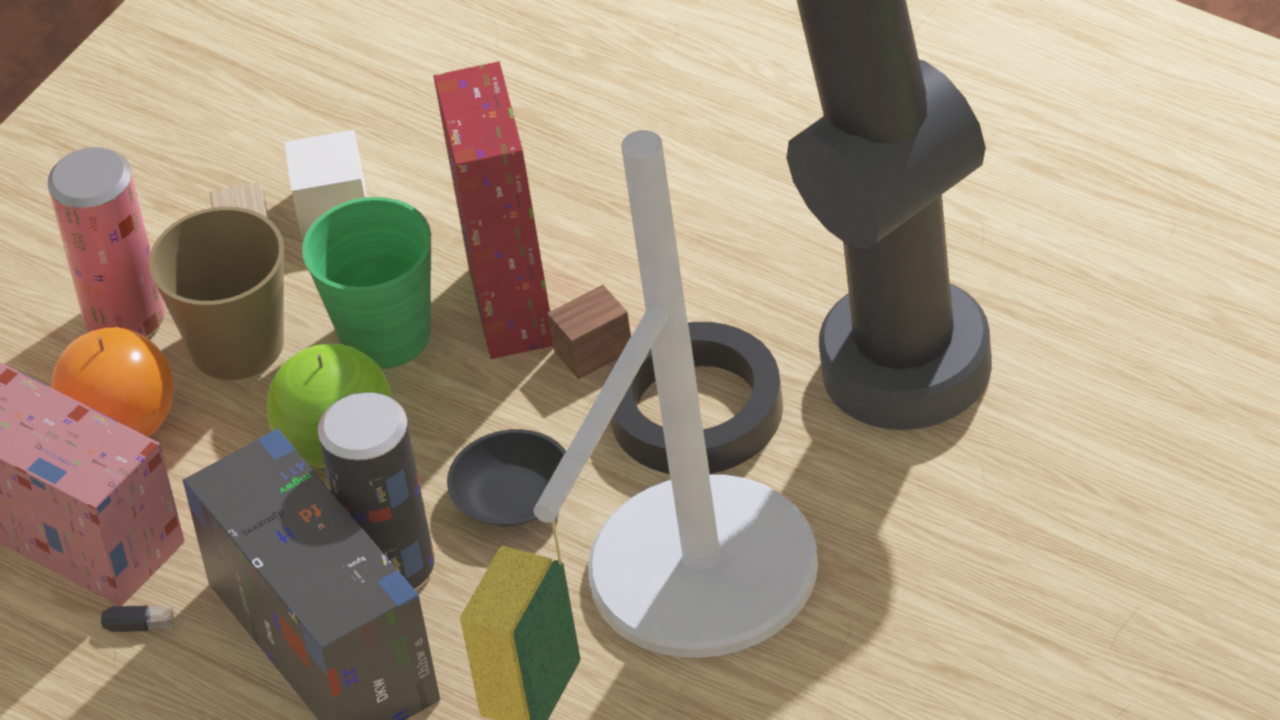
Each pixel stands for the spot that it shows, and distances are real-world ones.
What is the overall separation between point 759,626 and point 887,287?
222 millimetres

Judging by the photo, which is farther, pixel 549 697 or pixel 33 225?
pixel 33 225

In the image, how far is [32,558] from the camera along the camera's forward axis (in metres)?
3.229

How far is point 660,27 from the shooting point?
350.0 cm

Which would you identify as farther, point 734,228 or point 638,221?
point 734,228

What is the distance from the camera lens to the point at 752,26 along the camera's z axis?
3491 mm

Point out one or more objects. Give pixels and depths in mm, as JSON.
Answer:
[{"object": "block", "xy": [589, 331], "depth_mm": 3266}]

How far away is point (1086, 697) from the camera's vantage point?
10.077 ft

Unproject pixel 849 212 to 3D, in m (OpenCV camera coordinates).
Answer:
(0.124, -0.087, 3.105)

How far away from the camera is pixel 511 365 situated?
3302 mm

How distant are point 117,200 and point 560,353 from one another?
0.962ft

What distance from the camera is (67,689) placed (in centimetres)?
315.7

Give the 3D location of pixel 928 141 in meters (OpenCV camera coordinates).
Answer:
(0.170, -0.129, 3.092)

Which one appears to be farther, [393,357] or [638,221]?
[393,357]

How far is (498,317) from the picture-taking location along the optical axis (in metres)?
3.281

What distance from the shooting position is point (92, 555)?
10.413ft

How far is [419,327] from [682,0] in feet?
1.158

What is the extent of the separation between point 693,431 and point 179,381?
0.416 m
